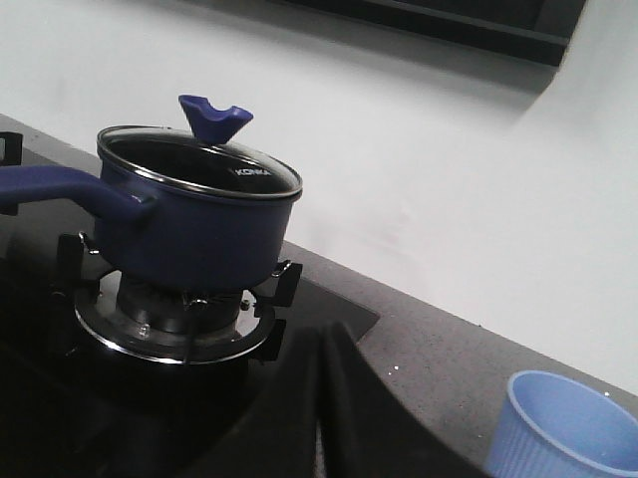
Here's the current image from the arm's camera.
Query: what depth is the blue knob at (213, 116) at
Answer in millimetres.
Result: Approximately 392 mm.
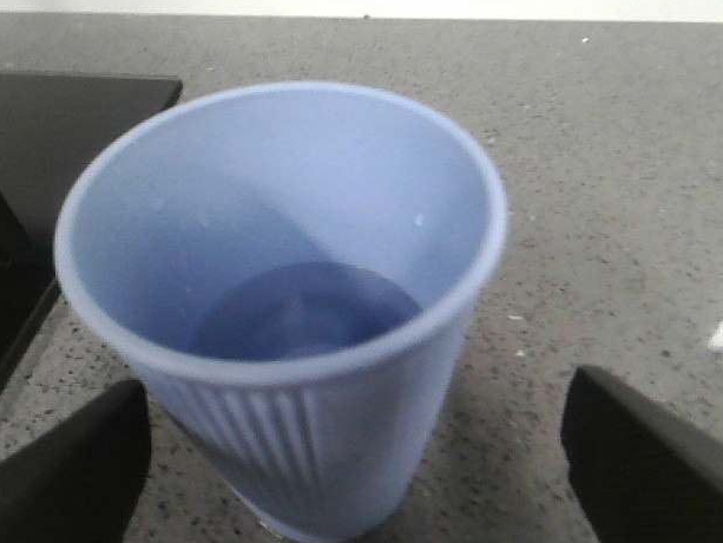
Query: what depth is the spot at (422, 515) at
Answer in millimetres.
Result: Approximately 173 mm.
